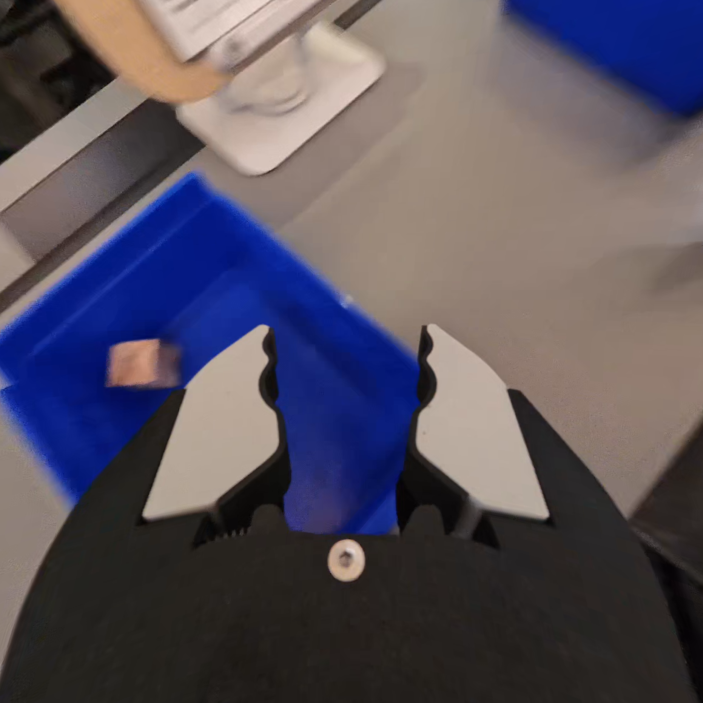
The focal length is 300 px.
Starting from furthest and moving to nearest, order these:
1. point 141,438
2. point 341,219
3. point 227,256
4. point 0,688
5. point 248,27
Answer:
point 341,219
point 227,256
point 248,27
point 141,438
point 0,688

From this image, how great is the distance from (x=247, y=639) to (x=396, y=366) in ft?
0.618

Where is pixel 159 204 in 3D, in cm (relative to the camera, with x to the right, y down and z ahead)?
(-14.8, -11.4, 23.4)

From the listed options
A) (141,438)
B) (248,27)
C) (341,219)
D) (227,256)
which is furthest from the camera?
(341,219)

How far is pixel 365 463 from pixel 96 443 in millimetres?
214

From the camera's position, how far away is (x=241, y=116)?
374 millimetres

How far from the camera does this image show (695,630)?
0.292 m

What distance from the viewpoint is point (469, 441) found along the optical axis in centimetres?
7.4

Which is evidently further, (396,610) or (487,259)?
(487,259)

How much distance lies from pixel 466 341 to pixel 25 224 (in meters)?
0.524

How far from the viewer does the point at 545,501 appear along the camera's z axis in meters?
0.062

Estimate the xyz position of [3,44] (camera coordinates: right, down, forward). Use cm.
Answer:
(-97.7, -86.5, 85.1)

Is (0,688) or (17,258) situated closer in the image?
(0,688)

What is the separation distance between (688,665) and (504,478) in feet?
1.492

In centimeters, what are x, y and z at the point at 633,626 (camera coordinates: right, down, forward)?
(4.2, 4.1, 4.6)

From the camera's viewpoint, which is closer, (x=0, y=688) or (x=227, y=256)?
(x=0, y=688)

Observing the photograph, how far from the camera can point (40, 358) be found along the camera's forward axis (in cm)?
24.5

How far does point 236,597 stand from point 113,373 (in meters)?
0.296

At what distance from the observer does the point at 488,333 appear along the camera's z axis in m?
0.298

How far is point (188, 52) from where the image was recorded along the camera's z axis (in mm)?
219

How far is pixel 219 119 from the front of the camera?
375 mm

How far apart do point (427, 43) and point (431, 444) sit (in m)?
0.531

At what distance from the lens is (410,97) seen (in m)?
0.370
